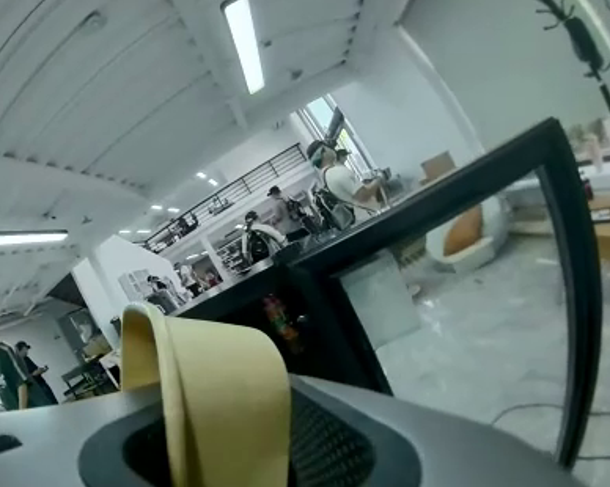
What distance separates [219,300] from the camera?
1.072 feet

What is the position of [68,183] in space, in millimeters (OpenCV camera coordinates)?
(-2460, -726, 1736)

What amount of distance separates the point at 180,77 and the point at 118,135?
89.4cm

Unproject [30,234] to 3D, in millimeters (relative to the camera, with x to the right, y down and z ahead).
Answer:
(-2906, -171, 1521)

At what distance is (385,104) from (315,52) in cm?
122.5

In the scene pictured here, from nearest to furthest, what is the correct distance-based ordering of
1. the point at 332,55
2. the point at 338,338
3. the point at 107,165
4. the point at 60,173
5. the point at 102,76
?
the point at 338,338 → the point at 102,76 → the point at 60,173 → the point at 107,165 → the point at 332,55

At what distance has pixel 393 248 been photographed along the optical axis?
0.258 meters

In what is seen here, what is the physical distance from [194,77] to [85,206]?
2.311 meters

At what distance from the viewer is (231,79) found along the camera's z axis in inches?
88.27

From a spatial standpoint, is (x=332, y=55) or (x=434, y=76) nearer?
(x=434, y=76)

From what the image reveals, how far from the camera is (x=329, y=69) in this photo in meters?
3.227

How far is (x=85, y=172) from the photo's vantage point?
1947 mm

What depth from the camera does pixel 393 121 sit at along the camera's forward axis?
3.339 meters

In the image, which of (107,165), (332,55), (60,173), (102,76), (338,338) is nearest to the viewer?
(338,338)

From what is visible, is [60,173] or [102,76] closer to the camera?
[102,76]

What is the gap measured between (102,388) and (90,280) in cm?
224.6

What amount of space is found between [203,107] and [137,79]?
101.4 centimetres

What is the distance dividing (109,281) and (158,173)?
6.858 ft

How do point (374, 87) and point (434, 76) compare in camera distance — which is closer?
point (434, 76)

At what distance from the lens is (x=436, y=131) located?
275.7 cm

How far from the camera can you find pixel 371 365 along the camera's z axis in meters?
0.274

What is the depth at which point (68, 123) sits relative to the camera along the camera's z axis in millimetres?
1305

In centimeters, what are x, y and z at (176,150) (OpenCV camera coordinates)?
(-173.4, -136.1, 291.8)
